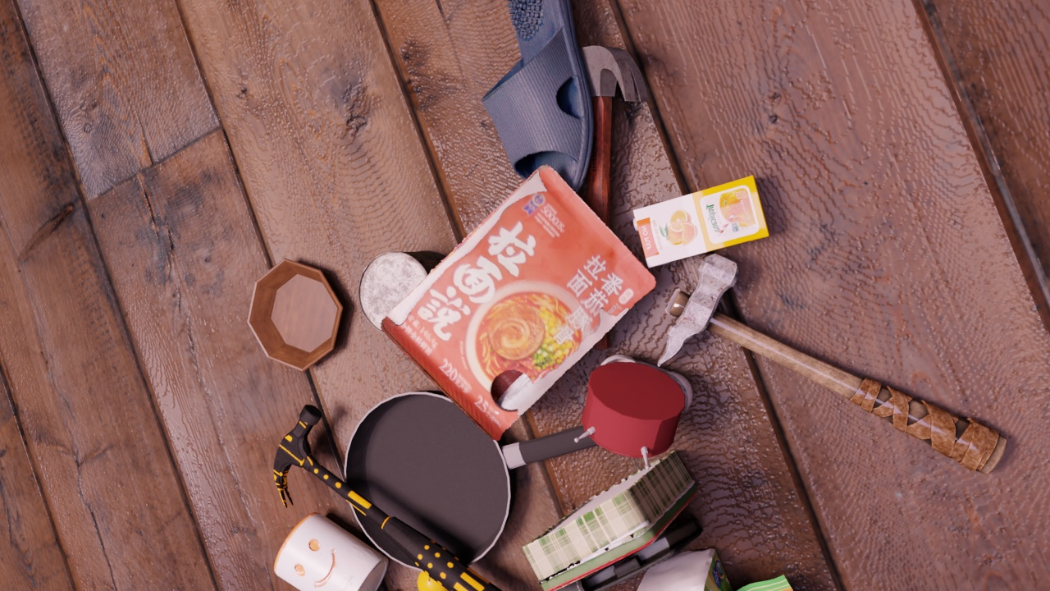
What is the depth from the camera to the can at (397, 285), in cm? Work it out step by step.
Edge pixels: (439, 253), (374, 327)
Actual size across the line of sight ≈ 10.8 cm
Size in pixels = √((439 - 374)² + (327 - 253)²) = 98 px
Focal length ≈ 750 px
Depth = focal length × actual size / size in pixels = 750 × 10.8 / 98 = 82.7 cm
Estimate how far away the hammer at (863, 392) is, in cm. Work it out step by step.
Edge pixels: (672, 326), (1006, 440)
Actual size across the line of sight ≈ 33.1 cm
Size in pixels = √((1006 - 672)² + (440 - 326)²) = 353 px
Depth = focal length × actual size / size in pixels = 750 × 33.1 / 353 = 70.3 cm
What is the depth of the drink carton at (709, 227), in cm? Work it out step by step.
Edge pixels: (639, 237), (761, 204)
Actual size across the line of sight ≈ 12.3 cm
Size in pixels = √((761 - 639)² + (237 - 204)²) = 126 px
Depth = focal length × actual size / size in pixels = 750 × 12.3 / 126 = 73.2 cm
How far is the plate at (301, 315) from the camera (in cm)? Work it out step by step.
Edge pixels: (296, 261), (297, 369)
Actual size across the line of sight ≈ 12.9 cm
Size in pixels = √((297 - 296)² + (369 - 261)²) = 108 px
Depth = focal length × actual size / size in pixels = 750 × 12.9 / 108 = 89.6 cm
